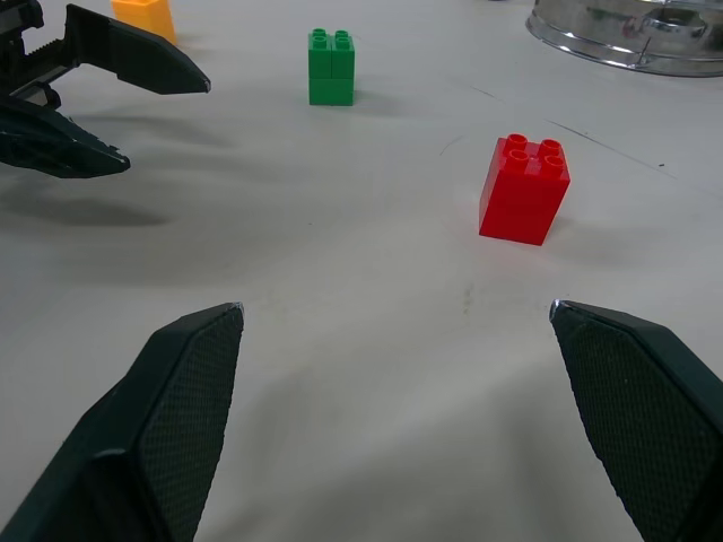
point (461, 293) camera range (cm):
18
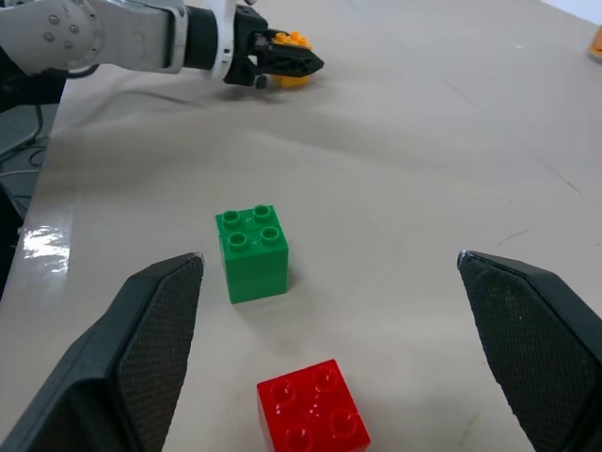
point (287, 318) camera range (cm):
19
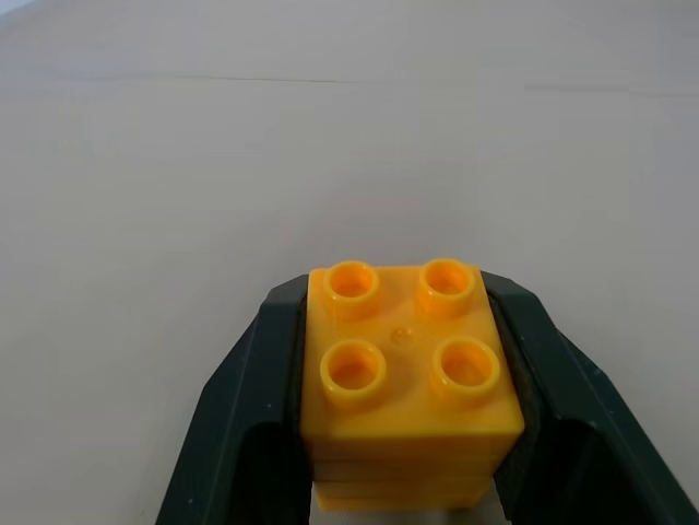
point (505, 434) camera range (cm):
6
